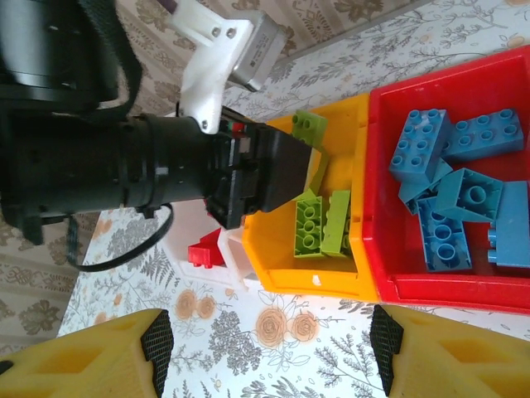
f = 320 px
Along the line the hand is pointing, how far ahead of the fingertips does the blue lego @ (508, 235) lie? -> The blue lego @ (508, 235) is 12.3 centimetres ahead.
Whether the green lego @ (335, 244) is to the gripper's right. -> Yes.
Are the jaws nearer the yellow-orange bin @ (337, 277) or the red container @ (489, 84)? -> The yellow-orange bin sits closer.
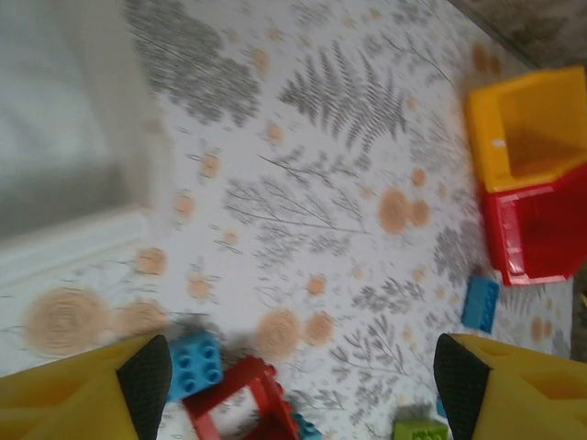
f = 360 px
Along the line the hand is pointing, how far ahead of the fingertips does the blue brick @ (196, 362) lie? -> The blue brick @ (196, 362) is 9.8 centimetres ahead.
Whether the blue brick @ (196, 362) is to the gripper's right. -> No.
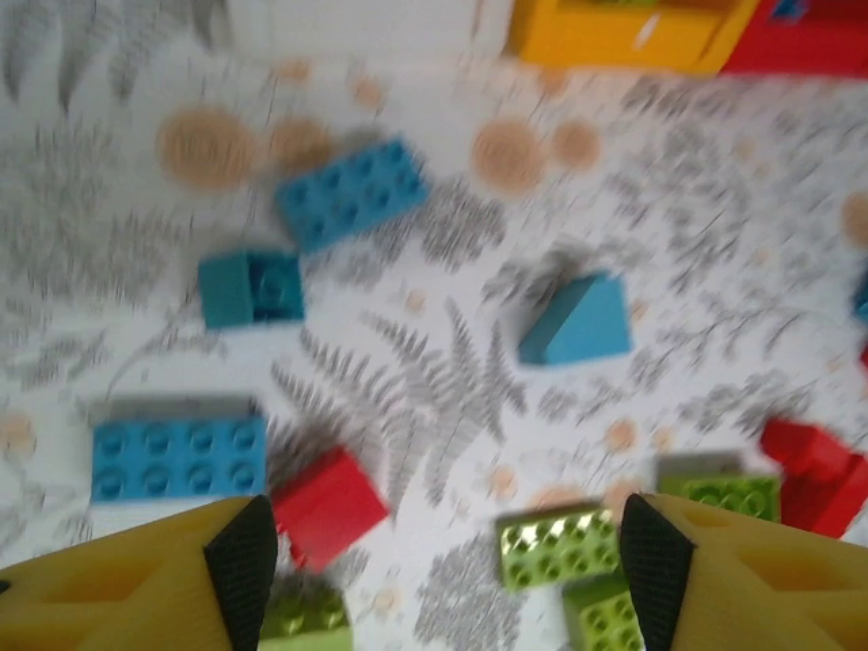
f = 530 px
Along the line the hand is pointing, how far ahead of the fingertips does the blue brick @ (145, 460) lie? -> The blue brick @ (145, 460) is 9.2 centimetres ahead.
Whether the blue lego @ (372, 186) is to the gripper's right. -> No.
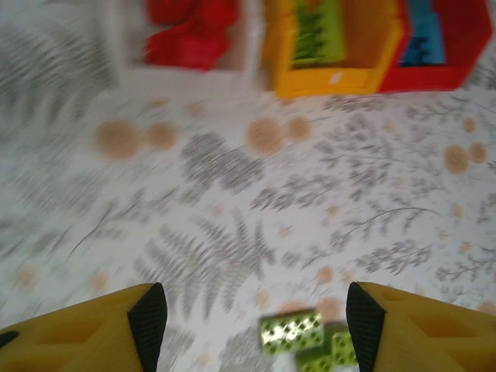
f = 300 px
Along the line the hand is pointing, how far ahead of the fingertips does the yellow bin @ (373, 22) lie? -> The yellow bin @ (373, 22) is 28.3 centimetres ahead.
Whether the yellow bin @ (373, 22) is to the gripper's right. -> Yes.
